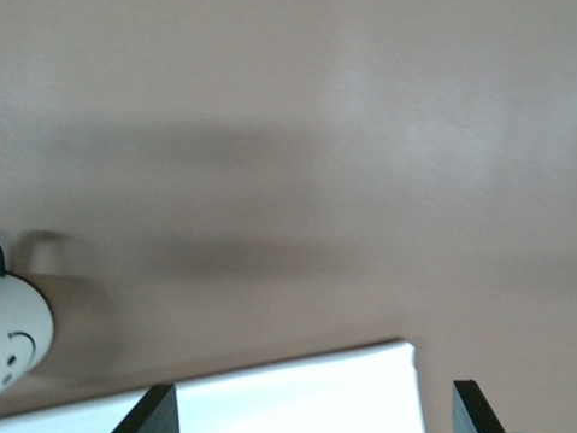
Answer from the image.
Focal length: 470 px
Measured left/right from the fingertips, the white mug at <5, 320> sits twenty-three centimetres left.
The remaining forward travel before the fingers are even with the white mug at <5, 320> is sixteen centimetres.
